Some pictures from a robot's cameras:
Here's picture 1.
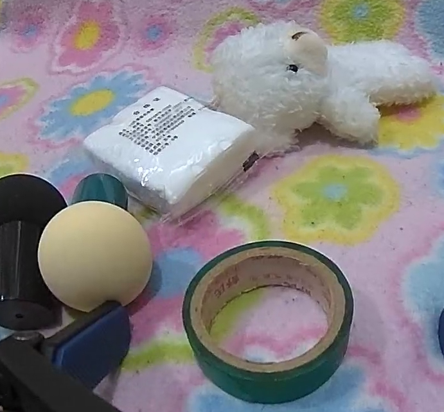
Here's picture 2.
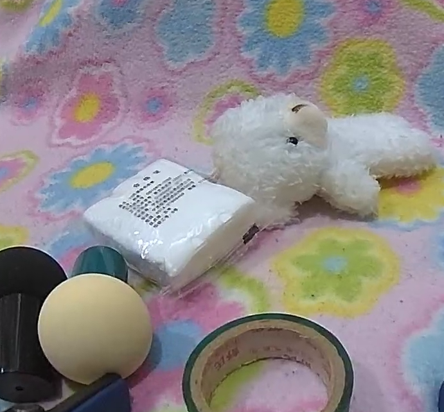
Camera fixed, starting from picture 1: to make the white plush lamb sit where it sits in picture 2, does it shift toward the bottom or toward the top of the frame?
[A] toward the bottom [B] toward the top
[A]
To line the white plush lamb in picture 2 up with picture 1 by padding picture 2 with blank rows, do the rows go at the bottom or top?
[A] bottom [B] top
[A]
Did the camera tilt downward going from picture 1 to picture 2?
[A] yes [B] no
[B]
